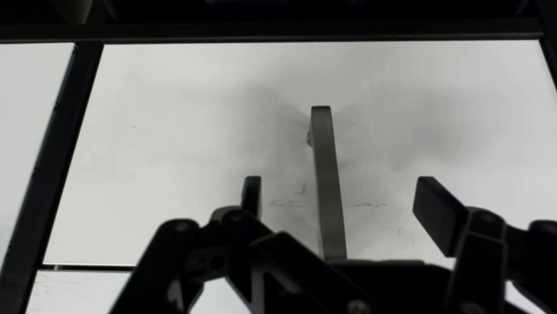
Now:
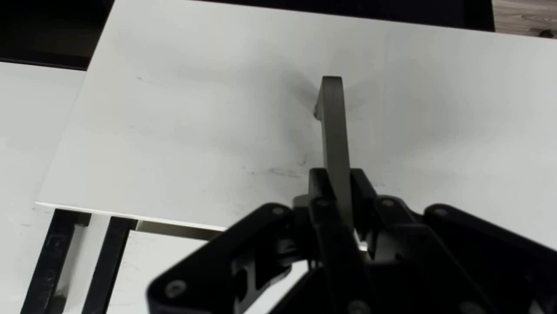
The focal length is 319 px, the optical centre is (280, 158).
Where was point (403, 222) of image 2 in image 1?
on the gripper
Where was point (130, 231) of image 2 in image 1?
[39, 272]
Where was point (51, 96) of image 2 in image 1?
out of view
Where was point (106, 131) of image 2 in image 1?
out of view
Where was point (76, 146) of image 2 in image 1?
out of view
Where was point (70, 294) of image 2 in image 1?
out of view
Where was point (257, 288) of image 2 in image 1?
on the gripper
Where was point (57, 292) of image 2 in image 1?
out of view
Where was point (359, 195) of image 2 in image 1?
on the gripper
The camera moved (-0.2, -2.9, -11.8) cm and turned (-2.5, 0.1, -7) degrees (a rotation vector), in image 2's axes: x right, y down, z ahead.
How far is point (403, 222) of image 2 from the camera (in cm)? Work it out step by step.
Same point in image 1: it moves with the camera, so can't triangulate
Depth by eye ≈ 11.3 cm
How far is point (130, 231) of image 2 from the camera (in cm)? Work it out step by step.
Same point in image 1: (39, 272)
Lens distortion: small
Without the rotation = (39, 272) rotated by (2.5, -0.1, 7) degrees = (30, 227)
Disparity in x = 30 - 130 = -100 px
Pixels from centre = 30 - 280 = -250 px
Depth = (focal length × move right - pixels from centre × move ahead) / disparity = (319 × (-0.2) - (-250) × (-11.8)) / (-100) = (-63.8 - 2950) / (-100) = -3013.8 / (-100) = 30.1 cm
